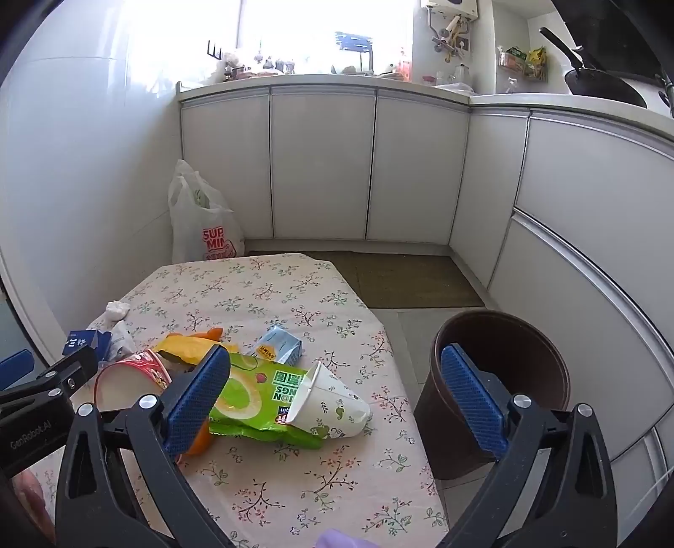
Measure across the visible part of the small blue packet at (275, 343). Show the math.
Physical size ≈ 6.1 cm
Endpoints: (259, 339), (300, 351)
Size in pixels = √((300 - 259)² + (351 - 339)²) = 43 px
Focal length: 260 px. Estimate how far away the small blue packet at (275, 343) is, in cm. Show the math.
Depth = focal length × physical size / size in pixels = 260 × 6.1 / 43 = 36.9 cm
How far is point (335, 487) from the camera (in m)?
0.211
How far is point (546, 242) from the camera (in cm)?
52.1
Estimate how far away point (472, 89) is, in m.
1.006
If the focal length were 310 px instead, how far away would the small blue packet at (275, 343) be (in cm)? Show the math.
Depth = focal length × physical size / size in pixels = 310 × 6.1 / 43 = 44.0 cm
